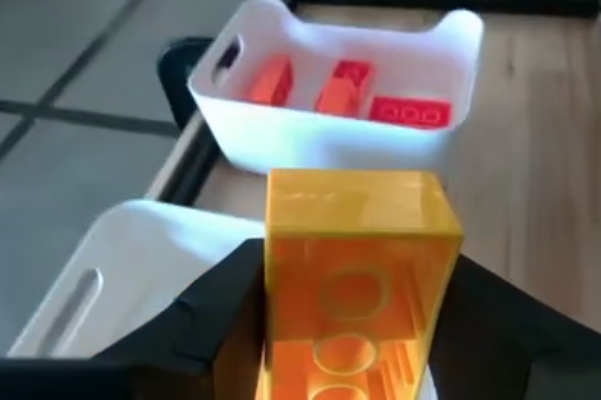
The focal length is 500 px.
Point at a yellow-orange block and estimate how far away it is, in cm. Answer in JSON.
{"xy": [352, 288], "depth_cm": 8.5}
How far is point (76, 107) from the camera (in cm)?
191.1
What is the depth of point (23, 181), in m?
1.663
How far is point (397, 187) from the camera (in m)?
0.090
